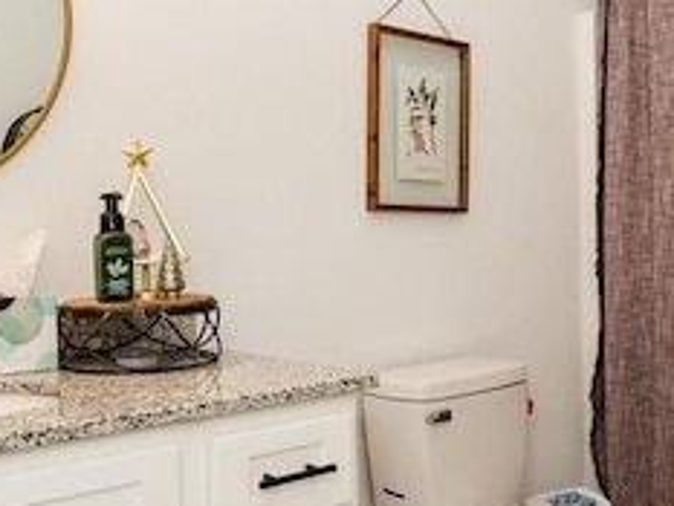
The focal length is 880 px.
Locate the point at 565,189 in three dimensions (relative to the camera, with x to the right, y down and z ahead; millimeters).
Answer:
(675, -193, 2705)

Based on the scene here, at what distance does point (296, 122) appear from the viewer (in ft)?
6.43

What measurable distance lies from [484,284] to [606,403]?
1.88 ft

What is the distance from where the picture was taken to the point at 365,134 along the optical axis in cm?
210

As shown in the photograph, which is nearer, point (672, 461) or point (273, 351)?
point (273, 351)

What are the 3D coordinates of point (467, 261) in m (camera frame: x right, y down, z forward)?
(0.34, 0.02, 2.38)

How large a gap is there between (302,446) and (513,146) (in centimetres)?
144

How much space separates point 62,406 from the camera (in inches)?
46.6

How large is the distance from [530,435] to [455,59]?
1067 mm

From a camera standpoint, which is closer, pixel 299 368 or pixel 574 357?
pixel 299 368

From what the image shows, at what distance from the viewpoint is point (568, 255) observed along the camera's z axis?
2.71m

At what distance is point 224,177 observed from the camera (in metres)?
1.83

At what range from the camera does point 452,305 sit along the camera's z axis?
7.66 ft

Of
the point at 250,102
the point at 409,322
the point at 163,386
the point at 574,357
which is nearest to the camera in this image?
the point at 163,386

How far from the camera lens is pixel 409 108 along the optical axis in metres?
2.20

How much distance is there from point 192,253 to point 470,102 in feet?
3.16

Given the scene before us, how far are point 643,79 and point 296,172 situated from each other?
1183 millimetres

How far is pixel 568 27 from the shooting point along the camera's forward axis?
2.70 m

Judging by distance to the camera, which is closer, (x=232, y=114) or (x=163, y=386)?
(x=163, y=386)

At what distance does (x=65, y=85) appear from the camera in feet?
5.24

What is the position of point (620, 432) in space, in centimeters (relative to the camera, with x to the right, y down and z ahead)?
(81, 52, 263)

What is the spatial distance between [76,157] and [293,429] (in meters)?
0.68

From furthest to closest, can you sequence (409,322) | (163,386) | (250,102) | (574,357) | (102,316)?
(574,357)
(409,322)
(250,102)
(102,316)
(163,386)
